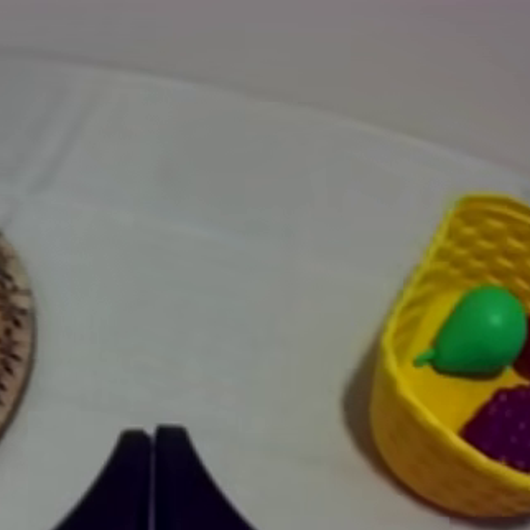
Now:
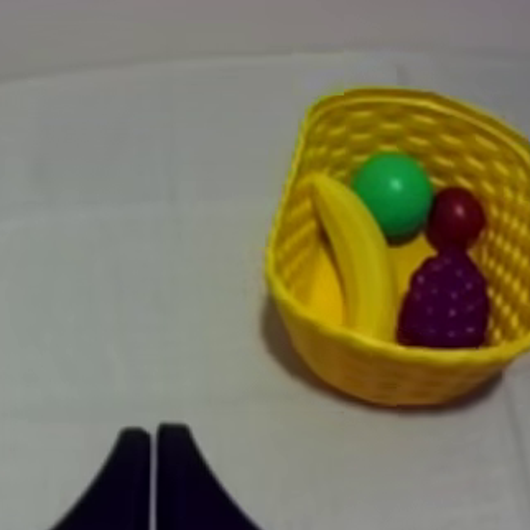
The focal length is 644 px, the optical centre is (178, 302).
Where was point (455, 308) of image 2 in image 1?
[517, 436]
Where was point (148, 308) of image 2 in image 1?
[240, 342]
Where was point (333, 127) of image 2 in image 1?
[466, 226]
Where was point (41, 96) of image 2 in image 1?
[187, 101]
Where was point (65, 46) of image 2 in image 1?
[223, 61]
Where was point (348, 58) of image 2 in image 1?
[483, 162]
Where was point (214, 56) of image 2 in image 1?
[361, 119]
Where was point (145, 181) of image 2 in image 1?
[268, 219]
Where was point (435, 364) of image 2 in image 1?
[503, 483]
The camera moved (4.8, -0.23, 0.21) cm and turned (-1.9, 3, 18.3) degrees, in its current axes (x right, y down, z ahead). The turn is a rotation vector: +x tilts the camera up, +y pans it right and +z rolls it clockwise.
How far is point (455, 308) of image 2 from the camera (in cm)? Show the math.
Same point in image 1: (517, 436)
Lens distortion: too large to triangulate
Depth by eye ≈ 40.2 cm
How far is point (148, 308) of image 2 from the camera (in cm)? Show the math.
Same point in image 1: (240, 342)
Lens distortion: small
With the camera's turn undone = (240, 342) rotated by (1.9, -3, -18.3) degrees = (213, 305)
Disparity in x = 213 − 148 = 65 px
Pixels from centre = 213 − 178 = 35 px
Depth = (focal length × move right − pixels from centre × move ahead) ÷ disparity = (644 × 4.8 − 35 × 0.21) ÷ 65 = (3091.2 − 7.35) ÷ 65 = 3083.85 ÷ 65 = 47.4 cm
